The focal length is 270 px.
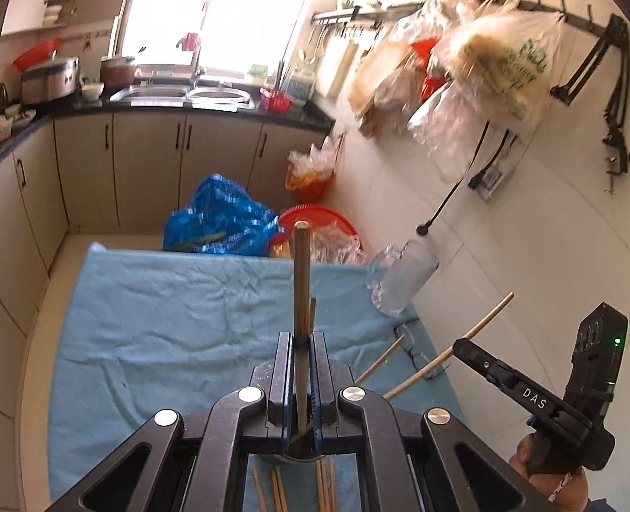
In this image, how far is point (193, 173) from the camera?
123.3 cm

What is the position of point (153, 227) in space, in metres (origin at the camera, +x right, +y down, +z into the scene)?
(-0.916, -0.173, 1.364)

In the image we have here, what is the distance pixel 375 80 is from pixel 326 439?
1027 mm

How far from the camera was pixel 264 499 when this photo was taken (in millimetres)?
236

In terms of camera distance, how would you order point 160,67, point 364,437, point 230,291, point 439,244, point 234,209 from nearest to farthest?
point 364,437 < point 230,291 < point 439,244 < point 234,209 < point 160,67

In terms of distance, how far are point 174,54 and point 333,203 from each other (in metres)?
1.386

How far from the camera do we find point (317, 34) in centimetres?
123.1

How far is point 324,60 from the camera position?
1.301 meters

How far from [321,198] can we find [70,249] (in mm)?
1445

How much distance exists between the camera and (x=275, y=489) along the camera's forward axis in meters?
0.250

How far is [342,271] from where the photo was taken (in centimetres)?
61.7

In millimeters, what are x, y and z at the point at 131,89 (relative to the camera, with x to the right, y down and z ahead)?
(-994, -947, 1055)

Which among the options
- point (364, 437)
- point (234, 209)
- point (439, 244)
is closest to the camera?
point (364, 437)

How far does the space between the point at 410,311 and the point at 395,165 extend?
511mm

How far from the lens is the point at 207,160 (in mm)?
1212

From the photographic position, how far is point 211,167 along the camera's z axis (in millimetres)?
1248

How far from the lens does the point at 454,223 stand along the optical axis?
0.651 m

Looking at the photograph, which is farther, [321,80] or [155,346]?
[321,80]

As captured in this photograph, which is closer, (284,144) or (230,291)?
(230,291)

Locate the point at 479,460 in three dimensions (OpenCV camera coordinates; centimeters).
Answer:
(4.3, 5.1, 4.5)

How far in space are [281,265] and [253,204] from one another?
0.325m

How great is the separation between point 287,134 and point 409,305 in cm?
102.1

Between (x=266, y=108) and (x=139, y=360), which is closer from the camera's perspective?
(x=139, y=360)
